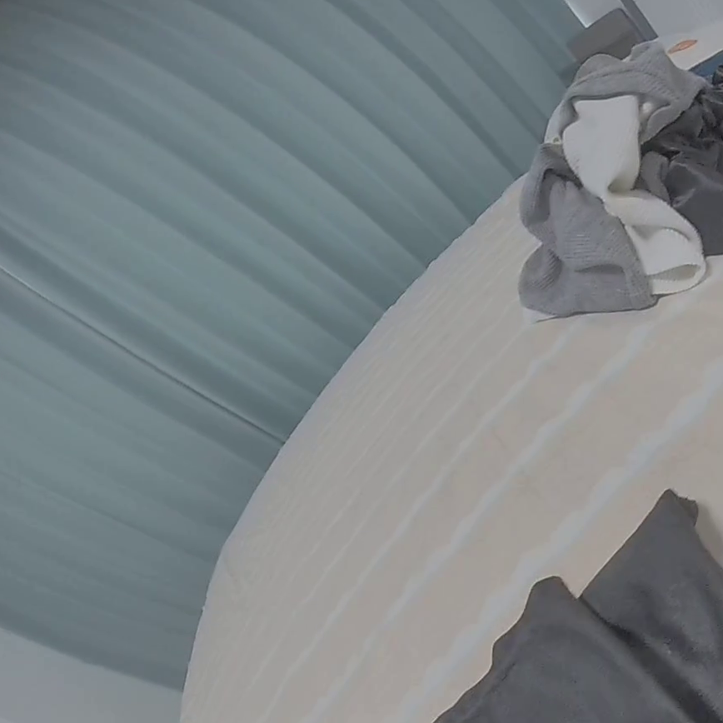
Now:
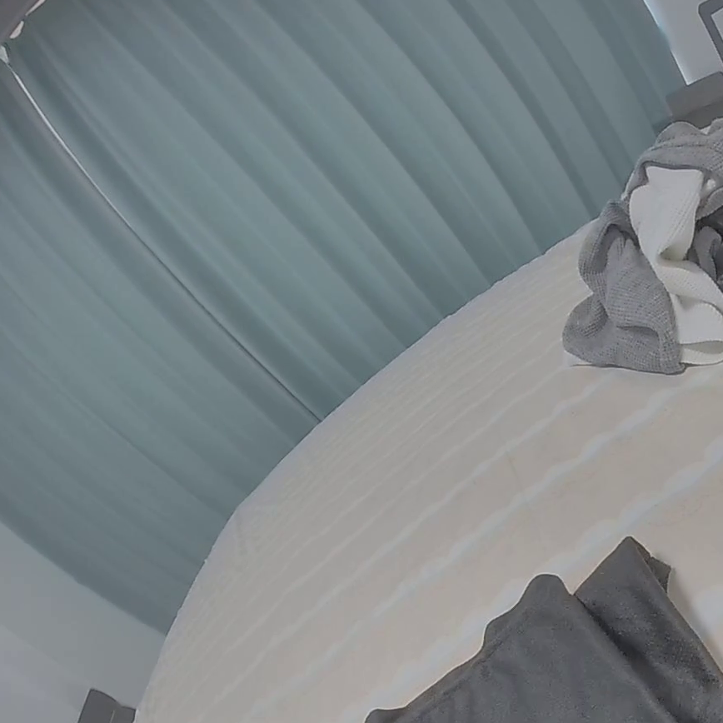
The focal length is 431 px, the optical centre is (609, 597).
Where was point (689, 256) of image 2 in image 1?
[638, 184]
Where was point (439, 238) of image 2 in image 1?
[363, 231]
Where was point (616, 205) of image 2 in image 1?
[548, 148]
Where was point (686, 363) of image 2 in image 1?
[658, 294]
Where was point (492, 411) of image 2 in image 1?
[461, 386]
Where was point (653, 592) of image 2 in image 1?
[688, 531]
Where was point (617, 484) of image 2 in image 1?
[616, 430]
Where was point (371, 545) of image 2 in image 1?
[367, 551]
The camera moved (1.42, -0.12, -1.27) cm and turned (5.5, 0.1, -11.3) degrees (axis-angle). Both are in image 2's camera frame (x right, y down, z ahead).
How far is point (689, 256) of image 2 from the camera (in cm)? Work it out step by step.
In image 1: (638, 184)
Lens distortion: too large to triangulate
Depth ≈ 25.4 cm
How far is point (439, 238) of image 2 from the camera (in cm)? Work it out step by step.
In image 1: (363, 231)
Lens distortion: too large to triangulate
Depth ≈ 106.6 cm
